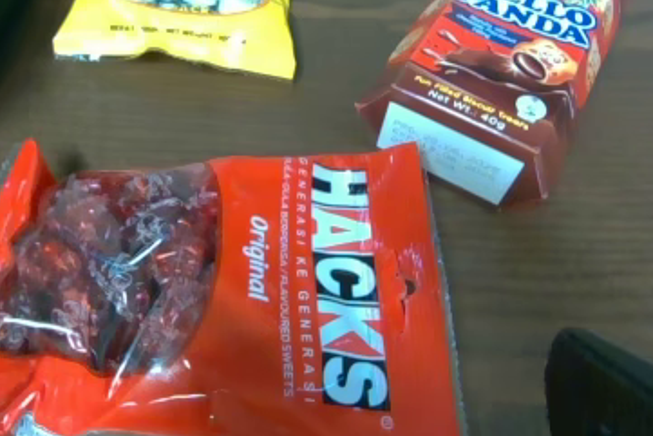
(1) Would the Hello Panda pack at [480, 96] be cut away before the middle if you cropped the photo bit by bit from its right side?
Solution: yes
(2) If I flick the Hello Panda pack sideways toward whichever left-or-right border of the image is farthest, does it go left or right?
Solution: left
